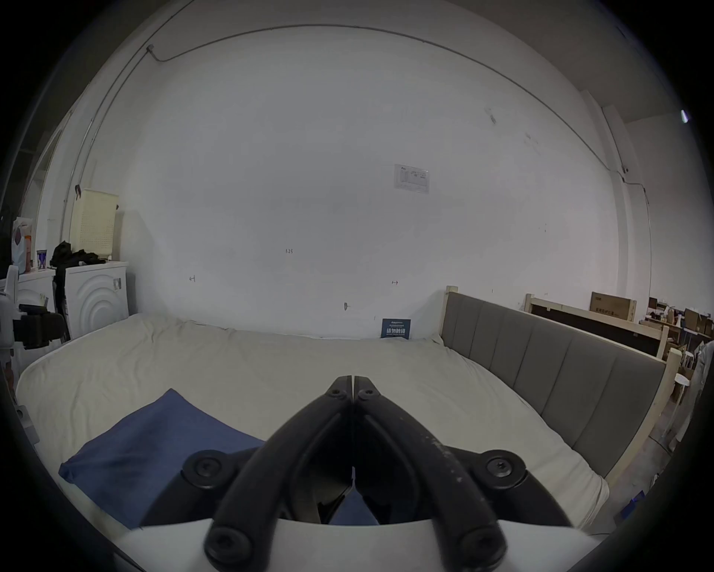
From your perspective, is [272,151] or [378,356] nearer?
[378,356]

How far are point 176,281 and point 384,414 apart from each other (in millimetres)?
1531

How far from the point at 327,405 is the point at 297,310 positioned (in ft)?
3.699

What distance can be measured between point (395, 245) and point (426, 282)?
0.291 metres

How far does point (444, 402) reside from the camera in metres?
0.574

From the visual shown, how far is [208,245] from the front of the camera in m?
1.047

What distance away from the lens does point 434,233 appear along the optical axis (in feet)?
3.969

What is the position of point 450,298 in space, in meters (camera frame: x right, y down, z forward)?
(0.531, 0.069, 1.133)

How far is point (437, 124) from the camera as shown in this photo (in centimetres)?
112.4

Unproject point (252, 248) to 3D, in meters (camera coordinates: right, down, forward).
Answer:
(-0.590, -0.212, 1.087)

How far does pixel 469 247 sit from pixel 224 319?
5.270 ft

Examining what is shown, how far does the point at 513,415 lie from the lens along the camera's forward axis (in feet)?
1.424

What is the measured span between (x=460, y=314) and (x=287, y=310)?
940 millimetres

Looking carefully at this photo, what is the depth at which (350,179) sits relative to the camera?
1112 millimetres

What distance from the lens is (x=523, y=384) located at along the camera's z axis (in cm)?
50.8

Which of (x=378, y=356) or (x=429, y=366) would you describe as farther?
(x=378, y=356)

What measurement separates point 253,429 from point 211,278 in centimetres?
99.5

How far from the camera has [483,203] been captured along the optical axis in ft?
4.024

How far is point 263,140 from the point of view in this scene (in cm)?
100.5

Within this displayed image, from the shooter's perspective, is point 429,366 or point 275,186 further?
point 275,186

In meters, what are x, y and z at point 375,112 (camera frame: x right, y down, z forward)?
(0.116, -1.133, 1.067)

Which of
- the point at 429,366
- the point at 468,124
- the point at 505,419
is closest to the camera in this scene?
the point at 505,419

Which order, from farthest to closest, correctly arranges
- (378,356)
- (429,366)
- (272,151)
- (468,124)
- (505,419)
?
(468,124) → (272,151) → (378,356) → (429,366) → (505,419)
